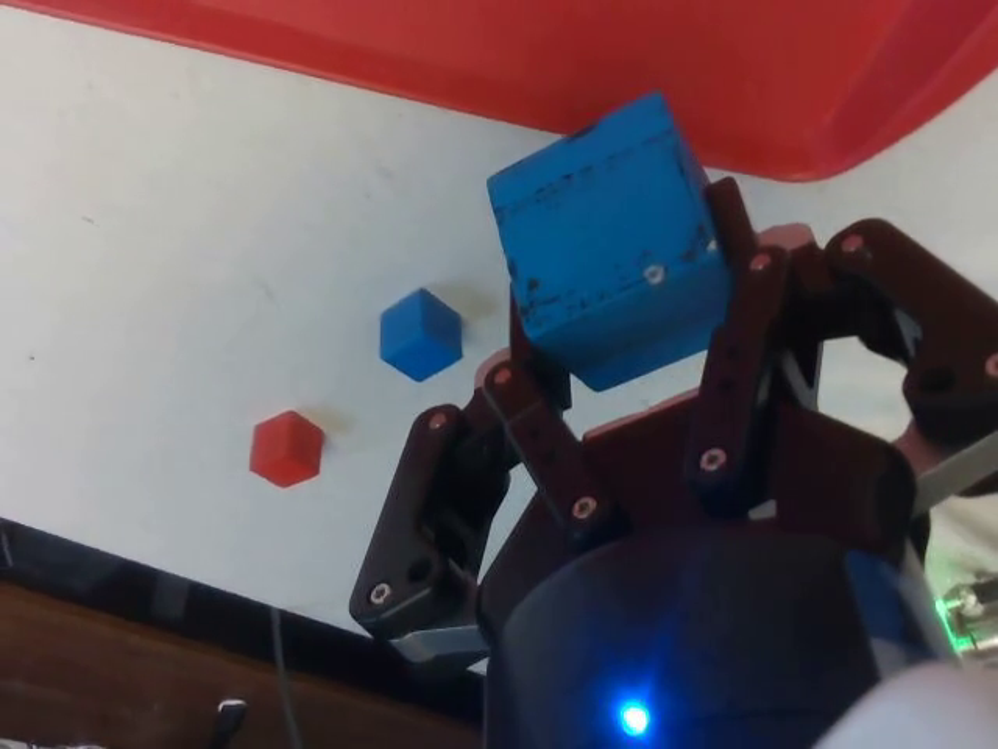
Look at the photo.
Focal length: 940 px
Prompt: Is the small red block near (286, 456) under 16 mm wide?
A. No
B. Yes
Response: A. No

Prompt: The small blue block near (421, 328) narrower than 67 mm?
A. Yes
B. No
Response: A. Yes

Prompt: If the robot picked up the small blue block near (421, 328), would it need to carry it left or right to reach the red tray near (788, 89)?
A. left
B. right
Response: B. right

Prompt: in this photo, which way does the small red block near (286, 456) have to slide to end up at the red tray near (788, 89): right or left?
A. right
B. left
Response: A. right

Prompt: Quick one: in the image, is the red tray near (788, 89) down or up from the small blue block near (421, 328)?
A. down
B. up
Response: B. up

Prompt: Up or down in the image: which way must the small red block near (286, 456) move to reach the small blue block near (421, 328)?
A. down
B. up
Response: B. up

